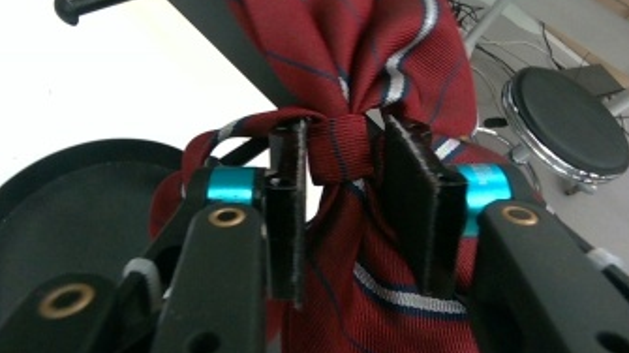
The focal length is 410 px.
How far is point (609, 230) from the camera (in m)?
1.406
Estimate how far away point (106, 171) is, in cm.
27.8
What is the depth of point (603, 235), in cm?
138.1
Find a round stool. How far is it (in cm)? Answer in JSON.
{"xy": [566, 126], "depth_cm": 91.0}
